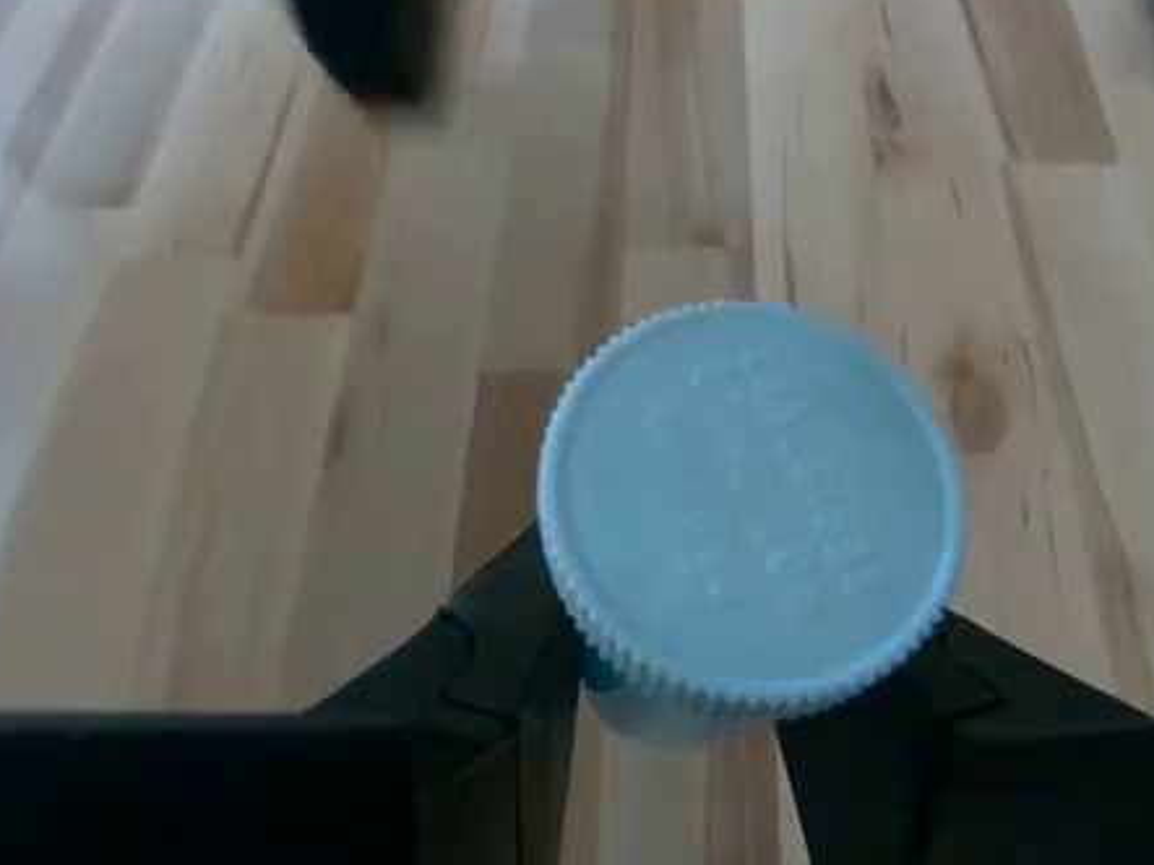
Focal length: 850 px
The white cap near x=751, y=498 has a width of 0.03 meters.
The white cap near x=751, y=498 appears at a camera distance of 0.07 meters.
